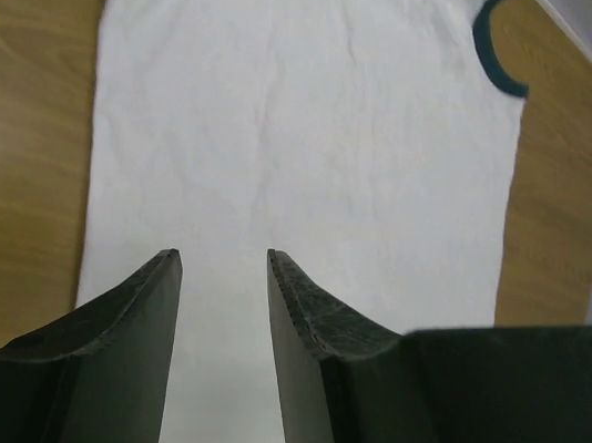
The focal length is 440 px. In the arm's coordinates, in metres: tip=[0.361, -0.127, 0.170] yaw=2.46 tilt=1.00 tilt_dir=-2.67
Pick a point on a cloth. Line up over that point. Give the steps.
Cloth: at (305, 100)
Spot straight below the gripper: (105, 234)
Offset right in the picture: about 0.160 m
Offset up in the picture: about 0.104 m
Picture right, in the arm's axes = (cos(yaw), sin(yaw)) = (cos(2.46), sin(2.46)) = (-0.777, 0.630)
Picture up, in the arm's axes = (-sin(yaw), cos(yaw)) = (-0.630, -0.777)
Move = offset right * picture right + offset up * picture up = 0.160 * (-0.777, 0.630) + 0.104 * (-0.630, -0.777) = (-0.190, 0.020) m
New position = tip + move = (0.361, -0.127) + (-0.190, 0.020) = (0.171, -0.107) m
Length of the move = sqrt((-0.190)^2 + 0.020^2) = 0.191 m
Lined up to begin with (within 0.02 m)? 0.191 >= 0.02, so no
